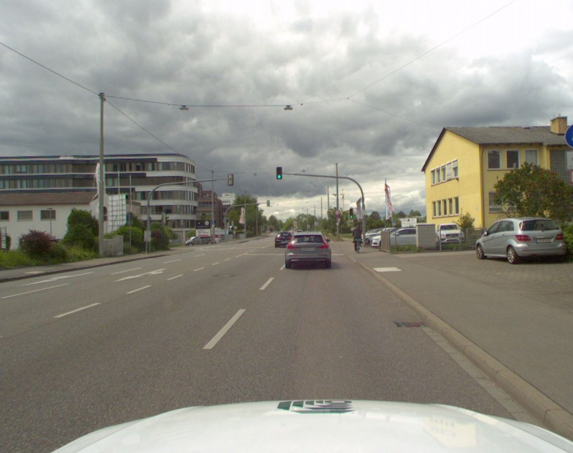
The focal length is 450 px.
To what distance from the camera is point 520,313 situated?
23.4 ft

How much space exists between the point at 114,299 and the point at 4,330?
11.3ft

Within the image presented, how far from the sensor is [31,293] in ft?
43.4

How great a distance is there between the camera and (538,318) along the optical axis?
6.79m

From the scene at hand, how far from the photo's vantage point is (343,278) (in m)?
14.7

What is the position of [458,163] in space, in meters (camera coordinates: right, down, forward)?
(15.36, -5.49, 39.63)

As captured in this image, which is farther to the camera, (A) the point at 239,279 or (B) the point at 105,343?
(A) the point at 239,279

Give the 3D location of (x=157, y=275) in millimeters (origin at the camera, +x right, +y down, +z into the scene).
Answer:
(-4868, 1820, 17592)

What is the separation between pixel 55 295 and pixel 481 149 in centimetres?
3241

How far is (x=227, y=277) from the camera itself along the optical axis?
15.6 meters

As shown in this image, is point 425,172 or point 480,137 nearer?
point 480,137

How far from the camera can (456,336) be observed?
5.90m

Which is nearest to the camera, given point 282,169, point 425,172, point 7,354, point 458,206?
point 7,354

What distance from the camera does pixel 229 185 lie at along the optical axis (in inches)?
1480

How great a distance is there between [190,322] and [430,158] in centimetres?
4332

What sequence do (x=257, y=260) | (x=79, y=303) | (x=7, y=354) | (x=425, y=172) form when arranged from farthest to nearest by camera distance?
(x=425, y=172) > (x=257, y=260) > (x=79, y=303) > (x=7, y=354)

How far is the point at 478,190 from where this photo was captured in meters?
35.7

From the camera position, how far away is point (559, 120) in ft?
123

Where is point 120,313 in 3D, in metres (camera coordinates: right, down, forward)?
(-3.23, 1.67, 9.09)

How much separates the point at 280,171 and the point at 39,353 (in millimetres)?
31146

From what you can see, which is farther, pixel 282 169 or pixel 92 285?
pixel 282 169

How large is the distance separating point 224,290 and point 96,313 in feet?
12.1

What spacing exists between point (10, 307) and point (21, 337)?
404 cm
